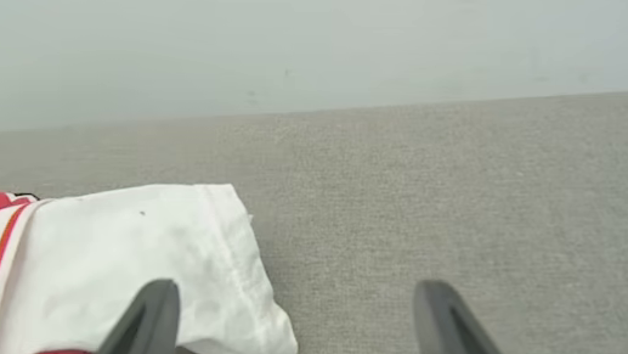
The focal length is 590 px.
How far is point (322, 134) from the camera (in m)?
0.397
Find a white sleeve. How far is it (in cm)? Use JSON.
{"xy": [112, 241], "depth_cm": 23.9}
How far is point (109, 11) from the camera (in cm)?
56.3
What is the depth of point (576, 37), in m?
0.535
